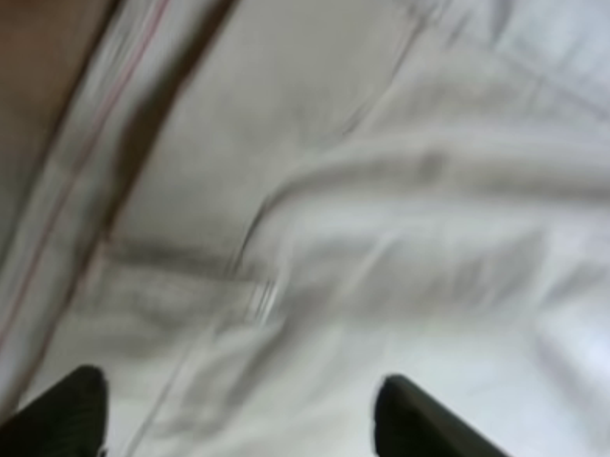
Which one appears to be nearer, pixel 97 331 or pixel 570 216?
pixel 97 331

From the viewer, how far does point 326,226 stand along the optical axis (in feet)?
0.498

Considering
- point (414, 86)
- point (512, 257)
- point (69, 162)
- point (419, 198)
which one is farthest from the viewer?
point (512, 257)

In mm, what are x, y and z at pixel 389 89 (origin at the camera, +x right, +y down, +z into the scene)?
(22, -37, 136)

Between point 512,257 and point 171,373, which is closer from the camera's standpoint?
point 171,373

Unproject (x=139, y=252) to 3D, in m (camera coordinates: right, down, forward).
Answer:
(-0.046, 0.007, 0.135)

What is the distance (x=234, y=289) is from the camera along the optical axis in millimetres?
152

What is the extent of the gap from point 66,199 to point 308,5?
2.98 inches

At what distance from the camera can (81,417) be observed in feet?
0.258

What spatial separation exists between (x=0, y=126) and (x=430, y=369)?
0.560 feet

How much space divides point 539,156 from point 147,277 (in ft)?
0.418

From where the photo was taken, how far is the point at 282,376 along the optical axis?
179 millimetres

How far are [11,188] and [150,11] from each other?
0.054m

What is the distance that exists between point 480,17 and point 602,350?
6.81 inches

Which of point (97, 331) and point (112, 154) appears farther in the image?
point (97, 331)

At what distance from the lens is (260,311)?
160mm

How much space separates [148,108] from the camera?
0.117m

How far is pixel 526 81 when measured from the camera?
0.497 ft

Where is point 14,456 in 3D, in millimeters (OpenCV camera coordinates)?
(-35, 28, 58)

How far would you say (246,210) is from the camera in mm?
139

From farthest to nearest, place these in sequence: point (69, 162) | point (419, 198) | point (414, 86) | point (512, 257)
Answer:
1. point (512, 257)
2. point (419, 198)
3. point (414, 86)
4. point (69, 162)

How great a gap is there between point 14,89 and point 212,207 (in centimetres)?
5.6

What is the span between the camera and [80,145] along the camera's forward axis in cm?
11.5
